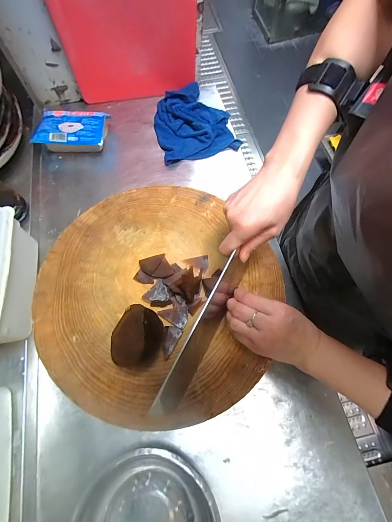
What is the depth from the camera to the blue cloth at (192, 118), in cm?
63.4
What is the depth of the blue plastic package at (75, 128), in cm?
59.5
